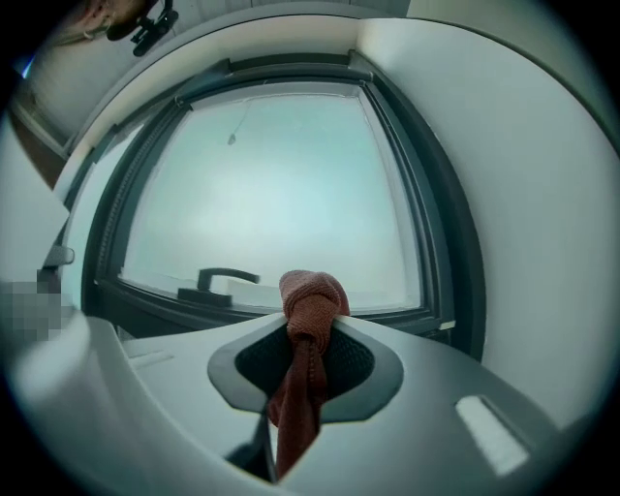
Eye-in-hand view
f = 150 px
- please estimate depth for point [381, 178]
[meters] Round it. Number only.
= 0.32
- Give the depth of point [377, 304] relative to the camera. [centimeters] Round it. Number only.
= 25
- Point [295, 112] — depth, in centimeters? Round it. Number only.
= 39
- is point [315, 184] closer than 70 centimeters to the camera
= Yep.
